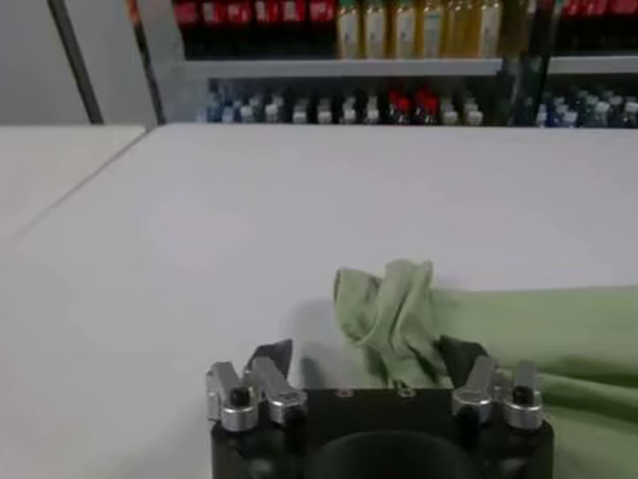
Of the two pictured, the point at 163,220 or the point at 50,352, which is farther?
the point at 163,220

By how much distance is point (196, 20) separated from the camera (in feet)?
3.70

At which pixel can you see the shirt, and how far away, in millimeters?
(399,313), 249 millimeters

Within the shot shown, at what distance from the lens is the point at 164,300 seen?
29.0 centimetres

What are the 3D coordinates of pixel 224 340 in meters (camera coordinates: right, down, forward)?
(-0.056, 0.060, 0.259)

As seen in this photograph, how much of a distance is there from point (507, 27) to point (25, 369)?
119.1 centimetres

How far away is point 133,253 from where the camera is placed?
334mm

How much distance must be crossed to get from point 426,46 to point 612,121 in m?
0.59

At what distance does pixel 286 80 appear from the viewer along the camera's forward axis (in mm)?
1401

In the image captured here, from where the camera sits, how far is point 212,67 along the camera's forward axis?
3.834ft

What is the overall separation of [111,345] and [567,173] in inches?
16.82

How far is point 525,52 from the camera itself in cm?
100.1

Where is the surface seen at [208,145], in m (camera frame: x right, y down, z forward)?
(-0.128, -0.110, 0.508)

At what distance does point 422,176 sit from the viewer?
426mm

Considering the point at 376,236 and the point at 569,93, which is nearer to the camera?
the point at 376,236

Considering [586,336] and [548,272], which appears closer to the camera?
[586,336]

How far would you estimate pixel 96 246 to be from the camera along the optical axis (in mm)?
344

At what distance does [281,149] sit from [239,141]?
5.7 centimetres
